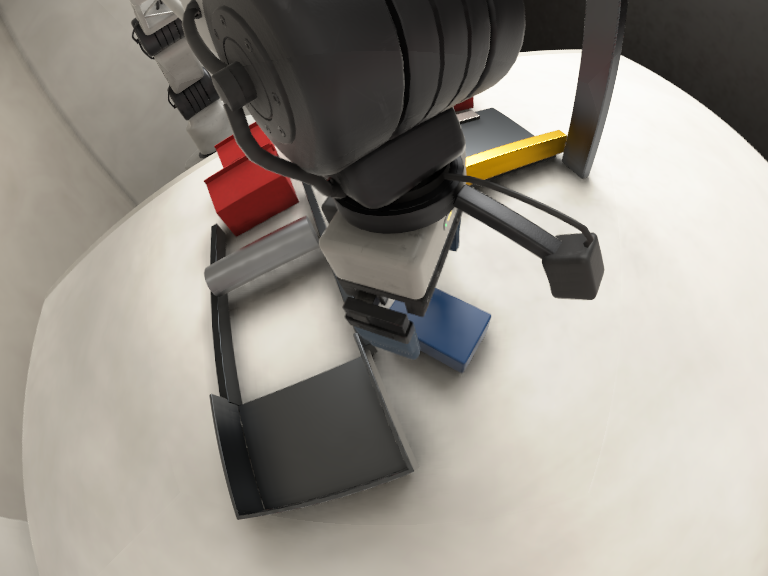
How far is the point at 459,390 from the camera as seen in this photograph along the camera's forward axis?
0.272 metres

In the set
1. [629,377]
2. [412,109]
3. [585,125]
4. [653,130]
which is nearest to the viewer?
[412,109]

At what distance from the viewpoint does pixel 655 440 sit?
0.191 metres

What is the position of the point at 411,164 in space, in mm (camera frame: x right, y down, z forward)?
(12, -52, 119)

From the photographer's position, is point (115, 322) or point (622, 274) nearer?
point (622, 274)

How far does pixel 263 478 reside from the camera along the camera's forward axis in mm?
248

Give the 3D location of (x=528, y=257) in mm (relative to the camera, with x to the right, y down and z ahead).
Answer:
(171, -36, 328)

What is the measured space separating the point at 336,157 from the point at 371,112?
0.017 m

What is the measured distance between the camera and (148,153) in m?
1.563

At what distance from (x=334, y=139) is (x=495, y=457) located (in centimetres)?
27.6

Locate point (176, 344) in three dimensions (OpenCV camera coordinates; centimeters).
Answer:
(-30.4, 8.3, 36.5)

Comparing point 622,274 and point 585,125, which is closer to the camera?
point 622,274

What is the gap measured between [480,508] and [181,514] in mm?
347

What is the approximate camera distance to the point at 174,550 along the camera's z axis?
0.689 feet

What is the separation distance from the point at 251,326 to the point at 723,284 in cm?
67.4

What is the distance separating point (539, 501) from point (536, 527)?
26 mm

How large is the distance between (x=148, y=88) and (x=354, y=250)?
7.402 ft

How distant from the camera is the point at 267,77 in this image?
6.1 centimetres

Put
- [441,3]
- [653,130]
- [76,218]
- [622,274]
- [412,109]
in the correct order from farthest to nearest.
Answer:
1. [76,218]
2. [653,130]
3. [622,274]
4. [412,109]
5. [441,3]

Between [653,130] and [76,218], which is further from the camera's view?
[76,218]

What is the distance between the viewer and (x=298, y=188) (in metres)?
0.477

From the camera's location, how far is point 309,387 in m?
0.291

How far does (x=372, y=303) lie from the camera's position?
172mm
